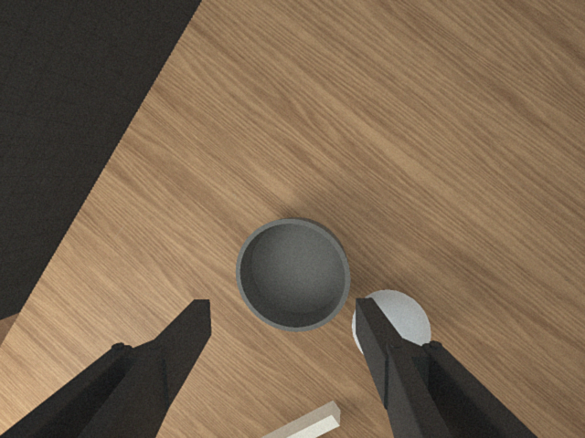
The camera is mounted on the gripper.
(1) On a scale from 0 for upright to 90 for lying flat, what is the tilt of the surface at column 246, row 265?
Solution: About 4°.
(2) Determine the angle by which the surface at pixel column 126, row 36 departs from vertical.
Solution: About 0°.
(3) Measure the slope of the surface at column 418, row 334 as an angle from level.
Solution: About 40°.
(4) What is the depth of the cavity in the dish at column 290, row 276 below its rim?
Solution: About 24 millimetres.
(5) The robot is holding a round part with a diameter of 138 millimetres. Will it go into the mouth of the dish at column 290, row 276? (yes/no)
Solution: No.
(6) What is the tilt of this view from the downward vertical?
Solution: About 14°.
